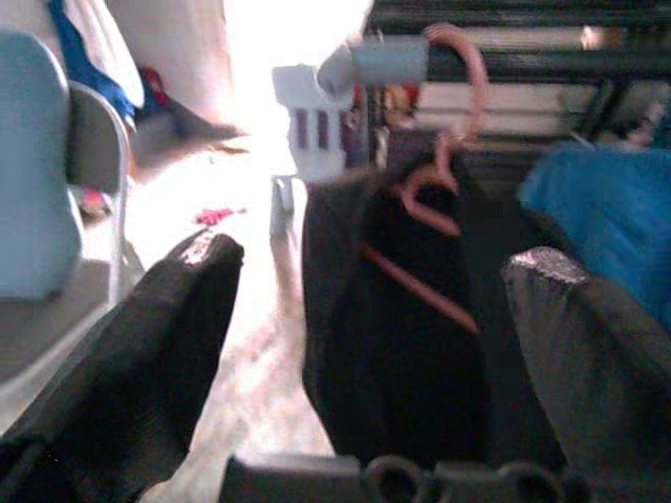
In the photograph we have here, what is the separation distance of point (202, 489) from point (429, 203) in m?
0.80

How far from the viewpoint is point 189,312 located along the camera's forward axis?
69 millimetres

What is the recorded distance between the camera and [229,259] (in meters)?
0.09

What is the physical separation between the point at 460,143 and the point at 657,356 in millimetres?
193

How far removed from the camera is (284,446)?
0.89 m

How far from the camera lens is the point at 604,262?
1.190ft

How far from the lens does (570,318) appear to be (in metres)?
0.08

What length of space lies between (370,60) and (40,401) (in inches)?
7.74

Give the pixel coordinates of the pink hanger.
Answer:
[447,157]

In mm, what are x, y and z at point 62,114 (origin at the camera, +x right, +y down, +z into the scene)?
(-451, -217, 695)

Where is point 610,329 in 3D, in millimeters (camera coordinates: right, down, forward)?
(44, 13, 68)

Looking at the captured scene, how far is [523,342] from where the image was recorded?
0.10 meters

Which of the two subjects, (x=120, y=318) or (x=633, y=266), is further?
(x=633, y=266)

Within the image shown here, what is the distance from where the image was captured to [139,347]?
2.37 inches

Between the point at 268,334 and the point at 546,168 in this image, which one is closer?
the point at 546,168

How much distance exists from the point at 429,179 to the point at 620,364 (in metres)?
0.22

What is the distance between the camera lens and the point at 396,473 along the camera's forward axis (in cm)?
5.9

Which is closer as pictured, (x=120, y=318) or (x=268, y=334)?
(x=120, y=318)
